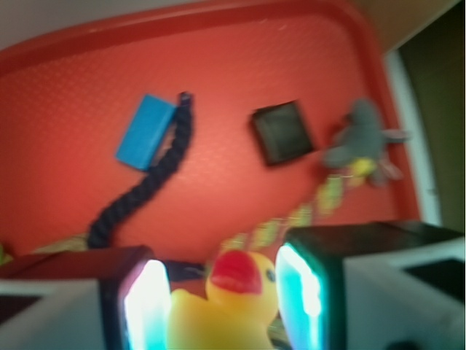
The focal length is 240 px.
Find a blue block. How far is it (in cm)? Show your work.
Pixel: (145, 130)
Edge pixels: (129, 165), (162, 99)
Apparent size = √((162 - 129)² + (165 - 99)²) = 74 px
Actual size ≈ 6.8 cm
Distance = focal length × actual size / apparent size = 240 × 6.8 / 74 = 22.1 cm
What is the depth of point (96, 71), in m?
0.226
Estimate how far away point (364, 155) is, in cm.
21.0
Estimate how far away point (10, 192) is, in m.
0.215
